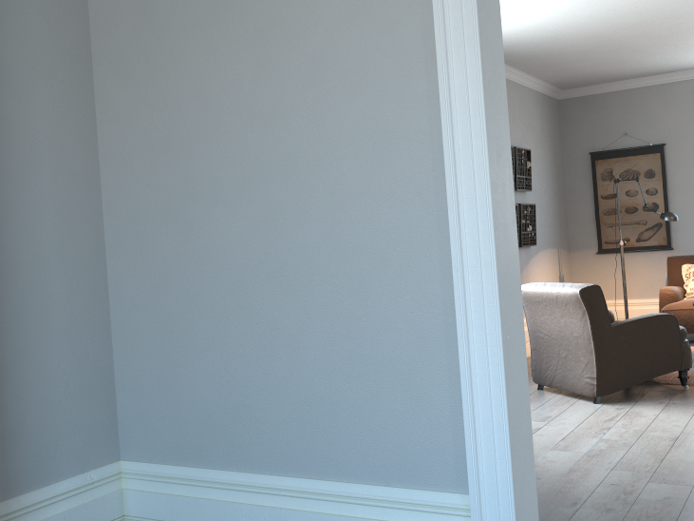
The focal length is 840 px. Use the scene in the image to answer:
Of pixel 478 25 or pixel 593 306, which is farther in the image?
pixel 593 306

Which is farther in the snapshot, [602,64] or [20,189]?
[602,64]

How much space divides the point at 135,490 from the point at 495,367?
1.61 meters

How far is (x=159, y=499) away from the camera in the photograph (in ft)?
10.8

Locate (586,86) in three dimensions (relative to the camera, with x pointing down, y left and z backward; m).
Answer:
(-1.92, -2.65, -9.47)

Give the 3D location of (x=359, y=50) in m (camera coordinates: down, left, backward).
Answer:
(-0.70, -0.04, -2.81)

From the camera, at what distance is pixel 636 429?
494 centimetres

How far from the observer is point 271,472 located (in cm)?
307

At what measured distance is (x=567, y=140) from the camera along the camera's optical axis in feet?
31.8

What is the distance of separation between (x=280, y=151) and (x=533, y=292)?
359cm

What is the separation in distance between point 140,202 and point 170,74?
52cm

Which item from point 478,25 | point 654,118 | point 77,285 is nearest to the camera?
point 478,25

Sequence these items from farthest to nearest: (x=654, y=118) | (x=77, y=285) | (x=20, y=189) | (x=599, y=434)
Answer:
(x=654, y=118), (x=599, y=434), (x=77, y=285), (x=20, y=189)

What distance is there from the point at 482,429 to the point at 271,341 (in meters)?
0.83

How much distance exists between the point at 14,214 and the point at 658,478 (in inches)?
119

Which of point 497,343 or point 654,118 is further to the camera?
point 654,118

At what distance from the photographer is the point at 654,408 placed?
17.9ft

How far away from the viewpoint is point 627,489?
383cm

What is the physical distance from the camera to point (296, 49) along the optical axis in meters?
2.93

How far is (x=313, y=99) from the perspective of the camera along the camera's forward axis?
9.54 ft

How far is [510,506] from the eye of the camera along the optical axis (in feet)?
8.62

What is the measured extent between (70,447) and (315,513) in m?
1.01

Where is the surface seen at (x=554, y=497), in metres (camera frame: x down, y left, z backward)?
(1.04, -0.91, -3.77)
